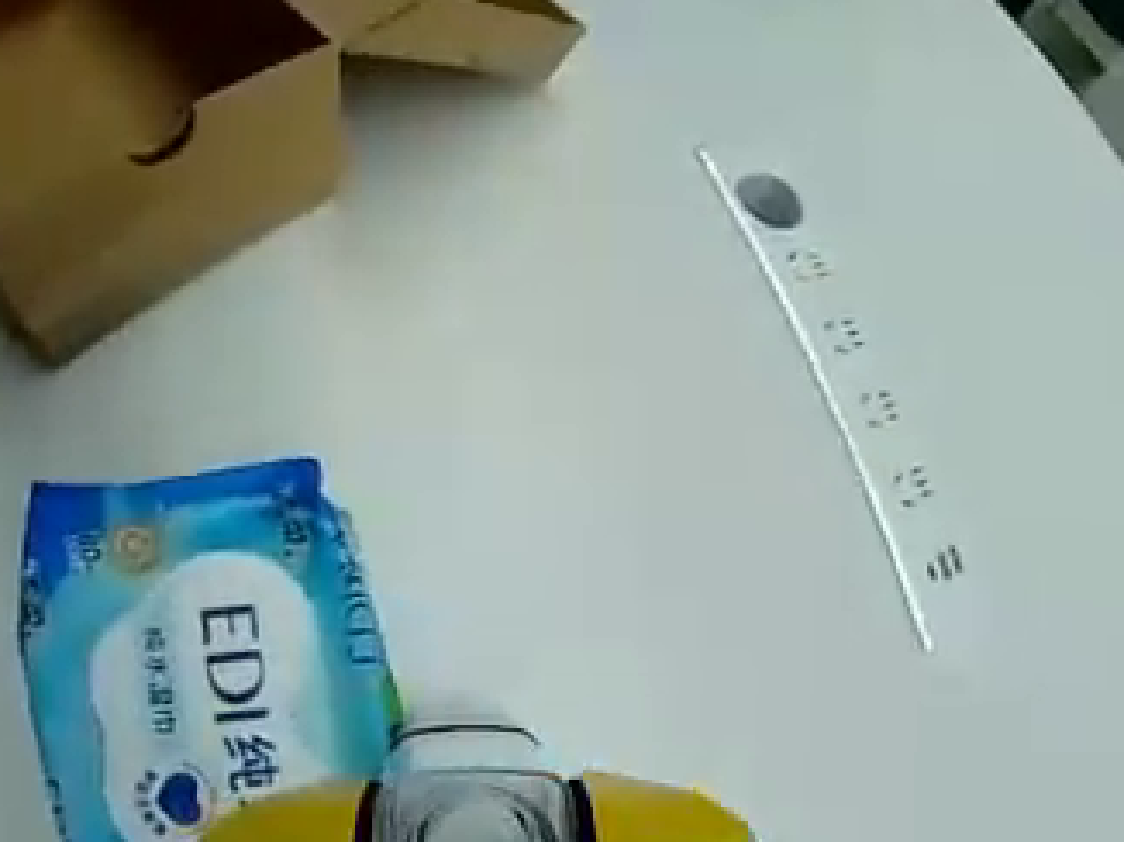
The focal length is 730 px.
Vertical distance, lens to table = 265 mm
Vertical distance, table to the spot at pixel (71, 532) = 49 mm
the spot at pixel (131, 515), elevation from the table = 47 mm
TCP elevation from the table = 129 mm
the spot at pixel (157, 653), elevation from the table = 44 mm
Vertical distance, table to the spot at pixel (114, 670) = 45 mm
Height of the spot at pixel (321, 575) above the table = 39 mm
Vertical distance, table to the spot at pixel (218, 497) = 43 mm
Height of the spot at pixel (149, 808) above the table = 46 mm
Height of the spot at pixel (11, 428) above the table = 0 mm
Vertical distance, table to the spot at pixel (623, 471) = 0 mm
